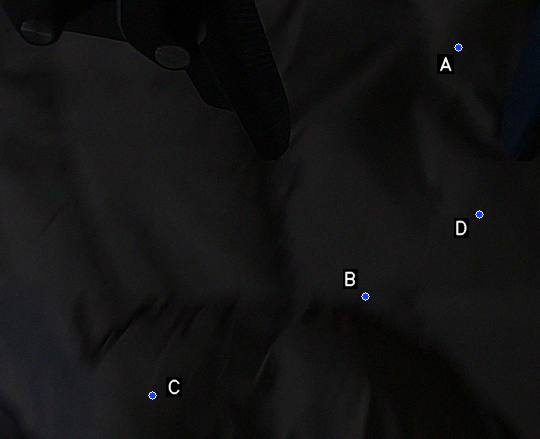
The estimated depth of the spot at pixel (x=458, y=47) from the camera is 12 cm.
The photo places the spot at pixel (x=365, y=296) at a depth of 18 cm.
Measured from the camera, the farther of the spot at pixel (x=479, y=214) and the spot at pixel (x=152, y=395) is the spot at pixel (x=152, y=395).
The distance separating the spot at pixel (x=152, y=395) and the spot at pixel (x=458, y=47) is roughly 20 cm.
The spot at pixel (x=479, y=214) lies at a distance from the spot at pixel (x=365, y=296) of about 6 cm.
